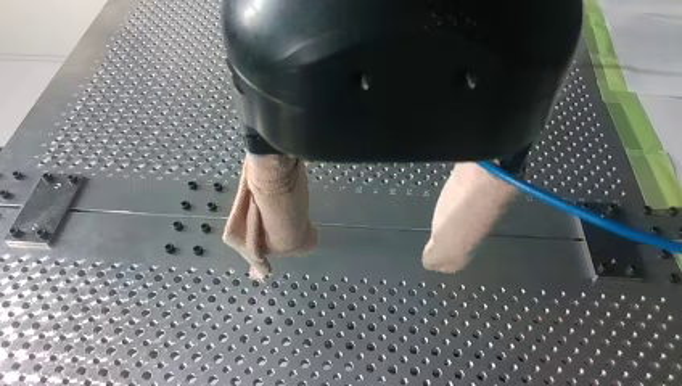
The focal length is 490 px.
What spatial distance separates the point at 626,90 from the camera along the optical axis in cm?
69.7

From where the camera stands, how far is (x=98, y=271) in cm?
50.8

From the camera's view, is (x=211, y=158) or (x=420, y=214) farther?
(x=211, y=158)

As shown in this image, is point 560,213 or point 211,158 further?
point 211,158

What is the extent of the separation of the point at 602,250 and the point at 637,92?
30.5 centimetres

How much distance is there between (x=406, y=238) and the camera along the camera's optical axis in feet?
1.759

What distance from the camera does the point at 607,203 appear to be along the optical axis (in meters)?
0.564

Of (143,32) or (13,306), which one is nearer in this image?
(13,306)

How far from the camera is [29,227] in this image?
536mm

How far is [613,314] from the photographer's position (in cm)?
48.2

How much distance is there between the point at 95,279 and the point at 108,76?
351 millimetres

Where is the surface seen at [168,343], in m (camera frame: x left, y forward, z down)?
(0.167, 0.459, 0.127)

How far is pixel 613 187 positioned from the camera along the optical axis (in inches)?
22.99

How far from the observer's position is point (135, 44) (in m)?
0.765

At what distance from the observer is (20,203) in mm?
563

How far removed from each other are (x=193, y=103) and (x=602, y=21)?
0.667 metres

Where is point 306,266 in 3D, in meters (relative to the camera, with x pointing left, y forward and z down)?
(0.042, 0.512, 0.061)

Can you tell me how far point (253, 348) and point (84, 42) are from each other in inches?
23.35

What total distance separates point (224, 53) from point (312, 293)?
17.33 inches

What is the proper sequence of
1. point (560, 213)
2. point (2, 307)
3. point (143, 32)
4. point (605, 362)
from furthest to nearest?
1. point (143, 32)
2. point (560, 213)
3. point (2, 307)
4. point (605, 362)

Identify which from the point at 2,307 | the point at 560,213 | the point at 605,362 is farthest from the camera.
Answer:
the point at 560,213

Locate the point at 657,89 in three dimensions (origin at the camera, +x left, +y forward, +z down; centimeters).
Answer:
(-44.5, 70.3, -17.1)

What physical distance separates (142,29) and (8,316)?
0.504m
